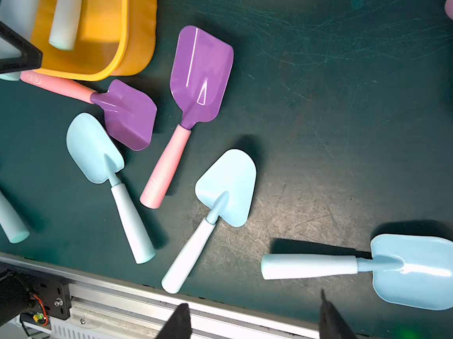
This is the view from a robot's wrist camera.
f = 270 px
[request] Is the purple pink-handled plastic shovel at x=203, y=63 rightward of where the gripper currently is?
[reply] No
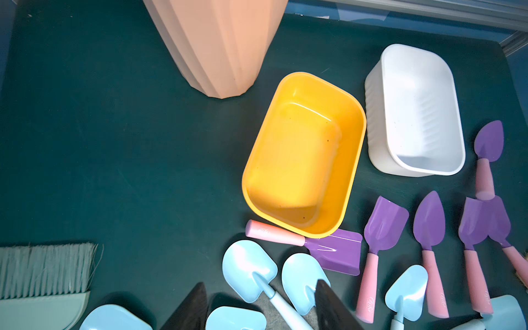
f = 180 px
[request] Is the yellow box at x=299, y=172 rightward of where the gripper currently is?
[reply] Yes
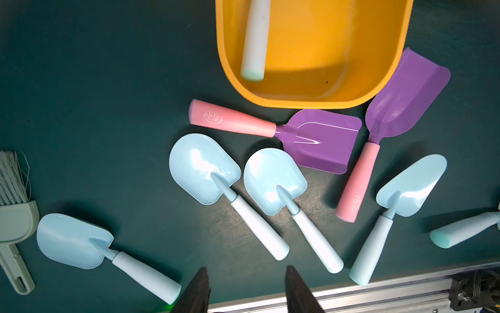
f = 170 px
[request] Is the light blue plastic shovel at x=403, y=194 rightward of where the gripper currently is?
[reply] Yes
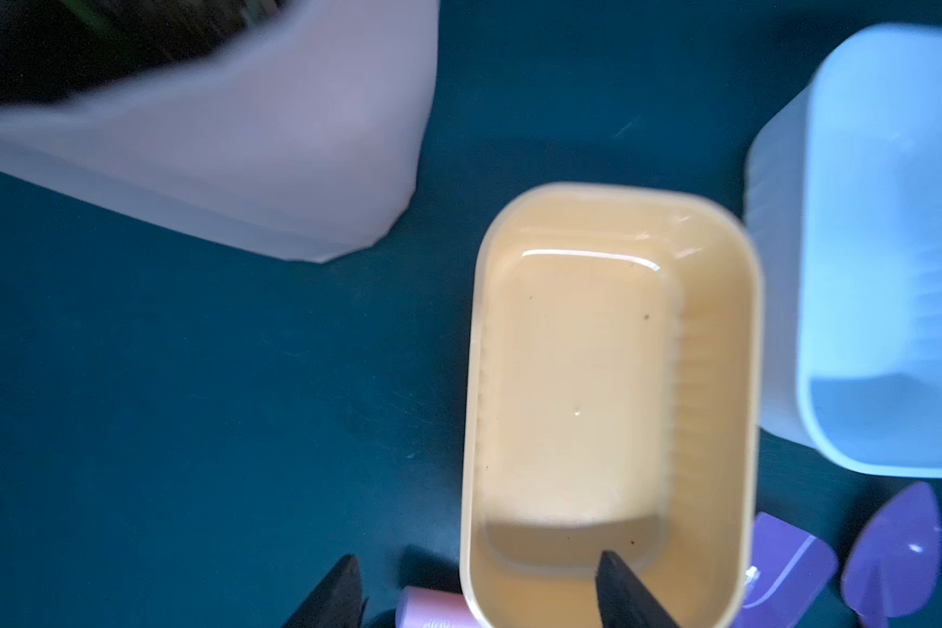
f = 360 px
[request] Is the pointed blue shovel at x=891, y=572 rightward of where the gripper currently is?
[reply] Yes
